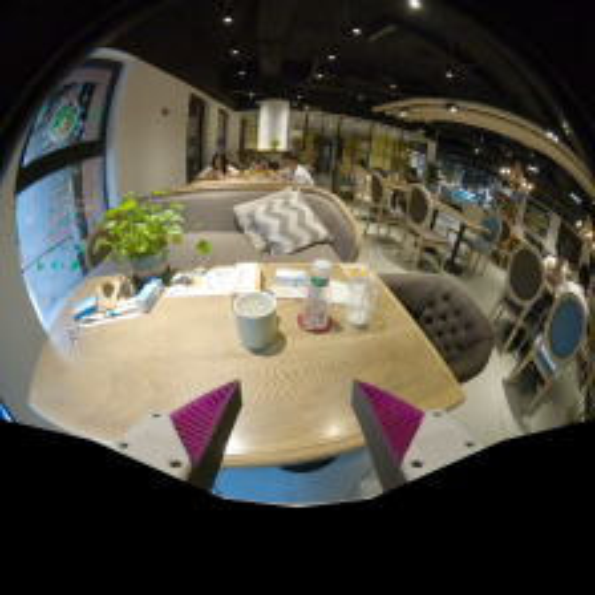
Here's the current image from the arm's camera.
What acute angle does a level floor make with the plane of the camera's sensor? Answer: 53°
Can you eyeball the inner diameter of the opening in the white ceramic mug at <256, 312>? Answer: 7.7 cm
